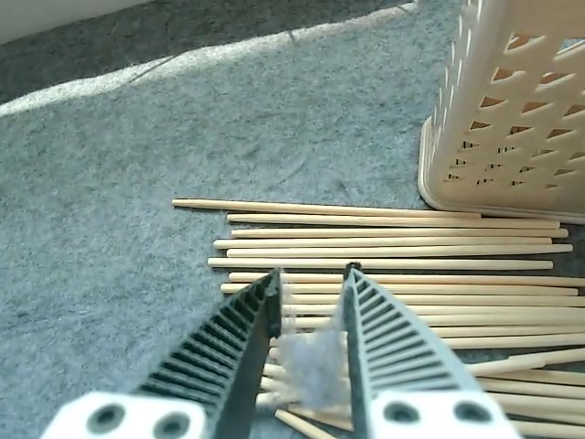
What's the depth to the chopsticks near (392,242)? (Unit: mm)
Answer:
238
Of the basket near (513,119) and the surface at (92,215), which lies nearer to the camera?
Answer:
basket near (513,119)
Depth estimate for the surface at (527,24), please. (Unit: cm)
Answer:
13.5
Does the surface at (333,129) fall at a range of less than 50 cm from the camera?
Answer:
Yes
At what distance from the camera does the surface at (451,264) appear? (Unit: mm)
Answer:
228
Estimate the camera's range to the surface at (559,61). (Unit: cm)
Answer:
14.5
